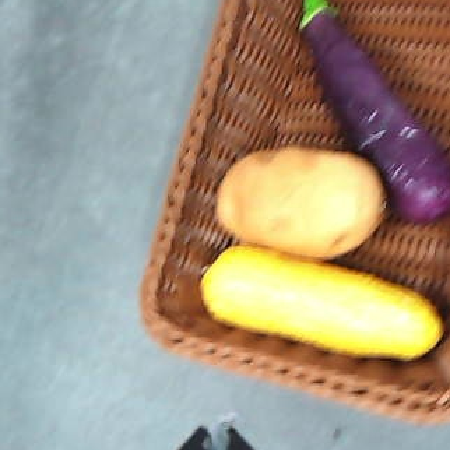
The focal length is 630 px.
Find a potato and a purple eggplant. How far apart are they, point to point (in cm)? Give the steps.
Potato: pixel (303, 201), depth ~ 32.5 cm
Purple eggplant: pixel (382, 130), depth ~ 33.3 cm
Offset across the image ~ 5.7 cm
Depth offset = 33.3 - 32.5 = 0.8 cm
Distance = sqrt(offset across the image**2 + depth offset**2) = sqrt(5.7**2 + 0.8**2) = 5.8 cm
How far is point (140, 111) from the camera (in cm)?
45.1
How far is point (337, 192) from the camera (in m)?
0.320
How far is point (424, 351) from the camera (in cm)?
32.7
